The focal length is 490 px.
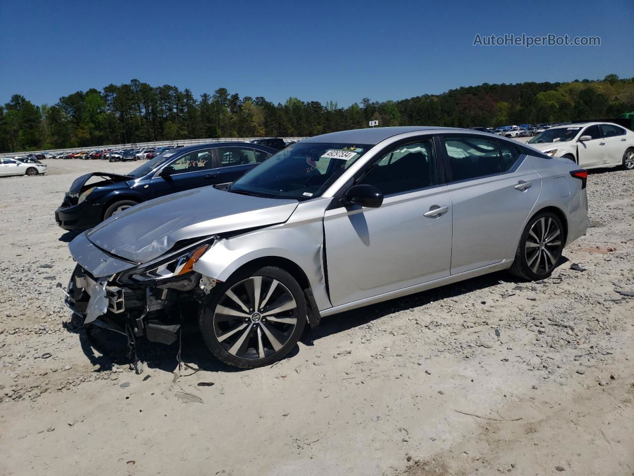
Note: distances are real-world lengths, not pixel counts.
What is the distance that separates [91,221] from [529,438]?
809 cm

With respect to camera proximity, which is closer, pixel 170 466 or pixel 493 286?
pixel 170 466

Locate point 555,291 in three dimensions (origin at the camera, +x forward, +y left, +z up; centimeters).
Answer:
(512, -252, -57)

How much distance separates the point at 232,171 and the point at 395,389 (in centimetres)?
695

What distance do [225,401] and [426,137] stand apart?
298 cm

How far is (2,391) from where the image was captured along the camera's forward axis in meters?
3.61

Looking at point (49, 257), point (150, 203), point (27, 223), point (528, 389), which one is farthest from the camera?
point (27, 223)

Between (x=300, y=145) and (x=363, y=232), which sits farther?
(x=300, y=145)

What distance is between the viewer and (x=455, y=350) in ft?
13.1

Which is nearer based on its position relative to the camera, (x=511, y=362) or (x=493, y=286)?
(x=511, y=362)

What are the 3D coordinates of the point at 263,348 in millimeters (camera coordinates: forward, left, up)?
(3750, 415, -851)

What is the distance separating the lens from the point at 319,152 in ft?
15.3

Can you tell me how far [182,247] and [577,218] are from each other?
14.5 feet

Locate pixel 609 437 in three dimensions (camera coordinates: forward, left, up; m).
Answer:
(2.84, -1.71, -1.16)

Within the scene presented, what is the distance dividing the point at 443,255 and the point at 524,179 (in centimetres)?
137

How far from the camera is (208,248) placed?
3541 millimetres

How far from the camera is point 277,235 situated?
3.71 m

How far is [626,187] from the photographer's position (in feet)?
38.9

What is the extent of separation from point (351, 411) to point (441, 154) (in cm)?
262

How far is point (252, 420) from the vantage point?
317 centimetres

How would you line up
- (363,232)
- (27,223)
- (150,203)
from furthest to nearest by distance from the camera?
(27,223) → (150,203) → (363,232)

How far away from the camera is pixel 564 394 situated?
3283mm

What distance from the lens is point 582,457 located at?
2.68 m
